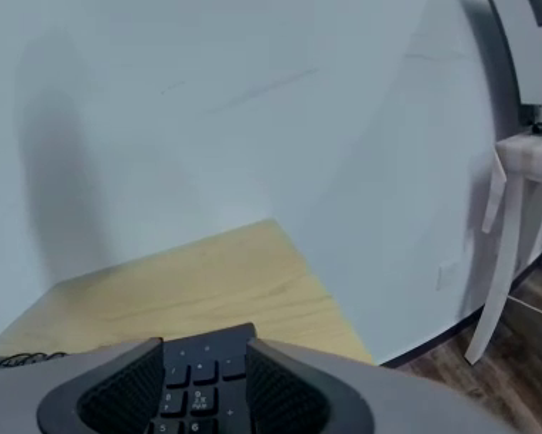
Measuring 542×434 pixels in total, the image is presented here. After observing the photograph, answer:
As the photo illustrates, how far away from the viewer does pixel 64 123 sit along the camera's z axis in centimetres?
26.7

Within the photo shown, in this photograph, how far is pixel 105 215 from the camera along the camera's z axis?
0.34 metres

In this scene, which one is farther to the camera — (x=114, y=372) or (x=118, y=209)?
(x=118, y=209)

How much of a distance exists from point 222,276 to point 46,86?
49.3cm

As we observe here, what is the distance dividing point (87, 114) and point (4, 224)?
1.191 feet

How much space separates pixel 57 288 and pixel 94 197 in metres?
0.24

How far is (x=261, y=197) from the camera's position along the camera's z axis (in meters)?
0.40

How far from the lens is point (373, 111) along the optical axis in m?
0.41

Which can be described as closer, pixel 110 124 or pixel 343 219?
pixel 110 124

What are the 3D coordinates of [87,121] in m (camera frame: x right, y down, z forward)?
(-0.318, -0.189, 0.283)

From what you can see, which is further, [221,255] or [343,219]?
[343,219]

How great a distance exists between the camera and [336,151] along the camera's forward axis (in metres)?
0.41

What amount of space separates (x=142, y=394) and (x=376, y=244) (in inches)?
19.97

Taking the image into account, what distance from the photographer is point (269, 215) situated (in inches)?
16.36

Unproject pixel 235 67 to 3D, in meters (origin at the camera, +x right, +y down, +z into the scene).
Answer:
(-0.046, -0.255, 0.331)

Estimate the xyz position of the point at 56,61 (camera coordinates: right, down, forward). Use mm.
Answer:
(-372, -320, 228)

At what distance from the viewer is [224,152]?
1.196 ft

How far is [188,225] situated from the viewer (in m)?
0.38

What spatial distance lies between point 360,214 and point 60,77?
25.75 inches

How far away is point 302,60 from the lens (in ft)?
1.16

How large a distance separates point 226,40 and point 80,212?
43.0 centimetres
